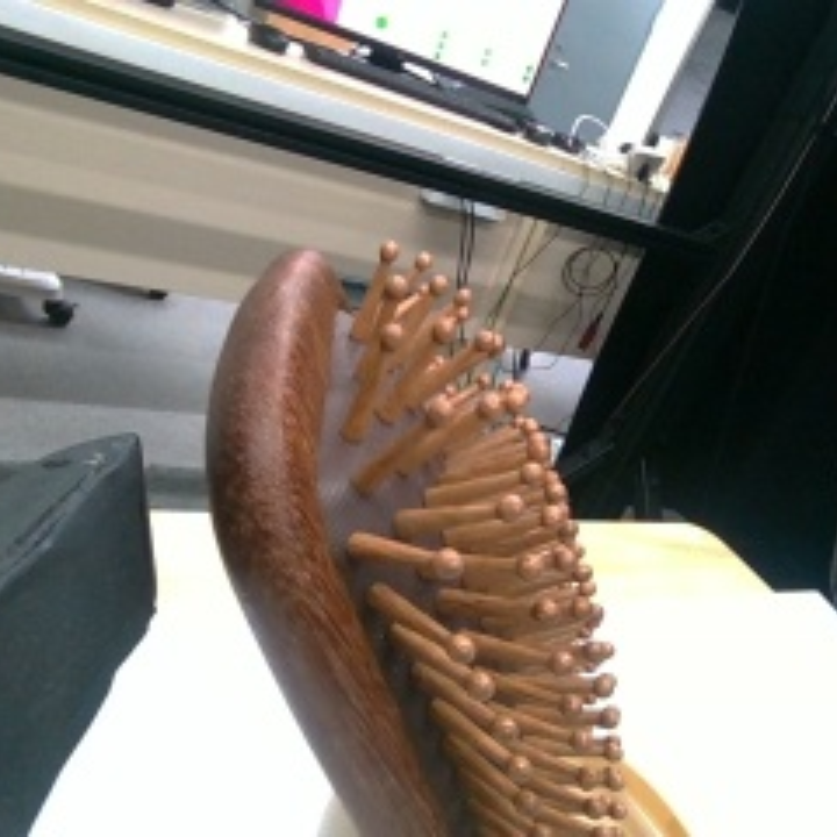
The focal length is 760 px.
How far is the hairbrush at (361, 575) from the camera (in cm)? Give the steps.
Real size ≈ 3.7 cm
Endpoints: (245, 614), (566, 507)
Size in pixels = √((566 - 245)² + (614 - 507)²) = 338 px
Distance from the camera = focal length · real size / size in pixels = 760 · 3.7 / 338 = 8.3 cm
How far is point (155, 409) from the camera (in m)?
1.57
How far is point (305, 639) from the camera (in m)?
0.07
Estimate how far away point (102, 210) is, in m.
1.21
